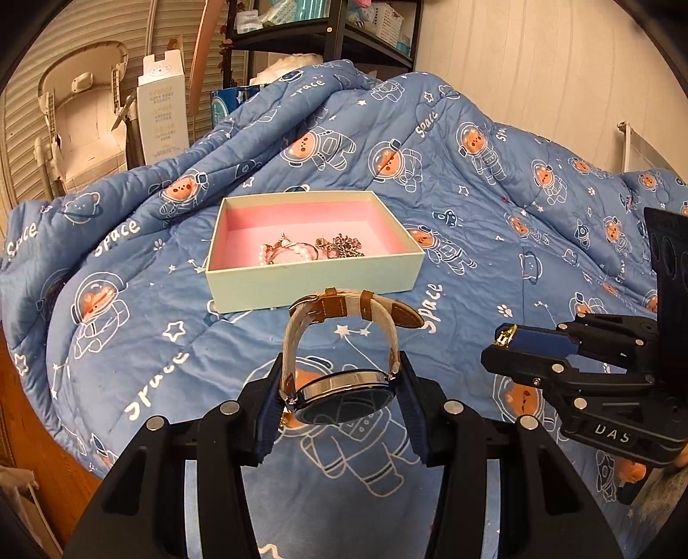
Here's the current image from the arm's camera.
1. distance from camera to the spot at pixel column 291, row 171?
approx. 0.375 m
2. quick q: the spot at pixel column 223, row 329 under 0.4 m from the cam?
yes
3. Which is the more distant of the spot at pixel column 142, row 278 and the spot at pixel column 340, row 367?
the spot at pixel column 142, row 278
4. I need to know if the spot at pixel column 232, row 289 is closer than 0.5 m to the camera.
yes
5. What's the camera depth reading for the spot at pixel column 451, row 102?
approx. 0.384 m
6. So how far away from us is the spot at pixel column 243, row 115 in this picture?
approx. 0.406 m
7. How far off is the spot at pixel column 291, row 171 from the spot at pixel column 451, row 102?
approx. 0.341 m
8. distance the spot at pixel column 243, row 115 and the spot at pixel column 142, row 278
approx. 0.375 m
